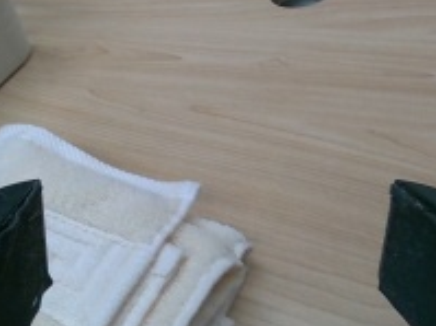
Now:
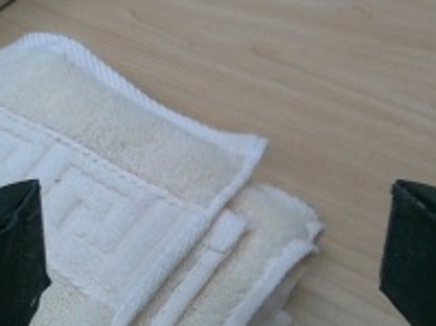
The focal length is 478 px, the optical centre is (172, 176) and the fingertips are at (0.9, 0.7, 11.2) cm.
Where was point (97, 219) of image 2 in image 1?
[69, 267]
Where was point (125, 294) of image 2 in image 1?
[93, 320]
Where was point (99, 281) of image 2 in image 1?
[74, 313]
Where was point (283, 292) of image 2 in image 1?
[220, 301]
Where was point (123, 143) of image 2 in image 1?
[83, 204]
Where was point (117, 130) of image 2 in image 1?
[77, 194]
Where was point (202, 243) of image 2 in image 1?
[150, 272]
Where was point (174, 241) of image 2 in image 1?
[127, 274]
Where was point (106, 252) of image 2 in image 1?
[77, 291]
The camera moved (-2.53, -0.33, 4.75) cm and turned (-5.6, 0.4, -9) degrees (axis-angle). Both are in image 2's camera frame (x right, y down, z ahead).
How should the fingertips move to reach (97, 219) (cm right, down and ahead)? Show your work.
In image 1: (69, 267)
Lens distortion: small
Without the rotation = (69, 267) rotated by (5.6, -0.4, 9) degrees = (58, 202)
Shift in x = 58 − 97 = -39 px
Pixels from centre = 58 − 172 = -114 px
Depth = (focal length × move right − pixels from centre × move ahead) / shift = (478 × (-2.53) − (-114) × 4.75) / (-39) = (-1209.34 − (-541.5)) / (-39) = -667.84 / (-39) = 17.1 cm
Right of the camera = (x − centre x) × depth / focal length = (97 − 172) × 17.1 / 478 = -2.7 cm
Down from the camera = (y − centre y) × depth / focal length = (219 − 176) × 17.1 / 478 = 1.5 cm
Offset = (right, down, depth) − fingertips = (-2.7, 1.5, 17.1) − (0.9, 0.7, 11.2) = (-3.6, 0.8, 5.9) cm
Between the fingers? no
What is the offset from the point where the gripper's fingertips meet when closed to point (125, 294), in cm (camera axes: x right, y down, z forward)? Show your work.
In image 1: (93, 320)
Lens distortion: small
Without the rotation = (93, 320) rotated by (5.6, -0.4, 9) degrees = (74, 257)
Shift in x = 74 − 125 = -51 px
Pixels from centre = 74 − 172 = -98 px
Depth = (focal length × move right − pixels from centre × move ahead) / shift = (478 × (-2.53) − (-98) × 4.75) / (-51) = (-1209.34 − (-465.5)) / (-51) = -743.84 / (-51) = 14.6 cm
Right of the camera = (x − centre x) × depth / focal length = (125 − 172) × 14.6 / 478 = -1.4 cm
Down from the camera = (y − centre y) × depth / focal length = (294 − 176) × 14.6 / 478 = 3.6 cm
Offset = (right, down, depth) − fingertips = (-1.4, 3.6, 14.6) − (0.9, 0.7, 11.2) = (-2.3, 2.9, 3.4) cm
Between the fingers? no
